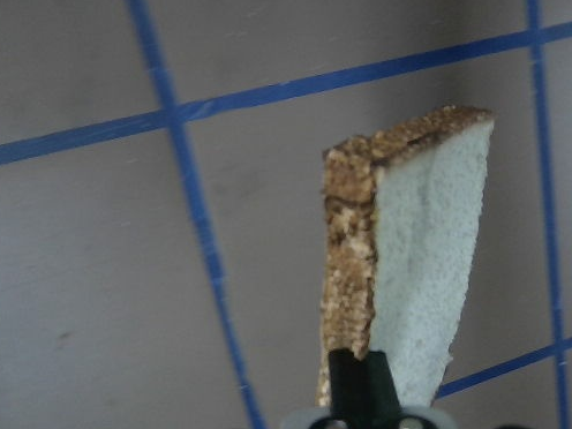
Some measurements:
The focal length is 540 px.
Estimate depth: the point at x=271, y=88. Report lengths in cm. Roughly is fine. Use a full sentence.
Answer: The camera is separated from the point at x=271, y=88 by 31 cm.
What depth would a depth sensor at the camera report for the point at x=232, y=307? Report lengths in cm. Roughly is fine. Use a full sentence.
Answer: The camera is separated from the point at x=232, y=307 by 34 cm.
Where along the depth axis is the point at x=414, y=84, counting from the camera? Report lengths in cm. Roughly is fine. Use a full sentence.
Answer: The point at x=414, y=84 lies at roughly 33 cm from the camera.
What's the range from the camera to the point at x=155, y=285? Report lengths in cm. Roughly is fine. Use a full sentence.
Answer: Looking through the camera, the point at x=155, y=285 is about 33 cm away.
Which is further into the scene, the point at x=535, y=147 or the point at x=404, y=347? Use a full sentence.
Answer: Of the two, the point at x=535, y=147 and the point at x=404, y=347, the farther is the point at x=535, y=147.
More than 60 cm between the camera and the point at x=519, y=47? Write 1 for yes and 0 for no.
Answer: 0
